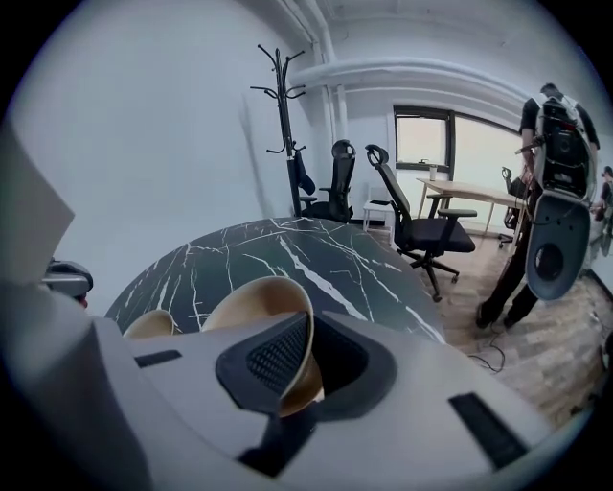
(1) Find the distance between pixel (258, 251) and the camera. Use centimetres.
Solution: Around 37.8 centimetres.
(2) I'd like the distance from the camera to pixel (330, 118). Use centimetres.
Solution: Around 150.5 centimetres.
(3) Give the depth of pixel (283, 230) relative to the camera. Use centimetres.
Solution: Around 48.5 centimetres.
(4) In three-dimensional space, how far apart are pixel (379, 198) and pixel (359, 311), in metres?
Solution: Around 2.031 metres.
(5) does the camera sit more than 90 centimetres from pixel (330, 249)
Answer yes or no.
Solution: No.
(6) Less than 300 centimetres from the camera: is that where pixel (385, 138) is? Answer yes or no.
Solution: Yes.
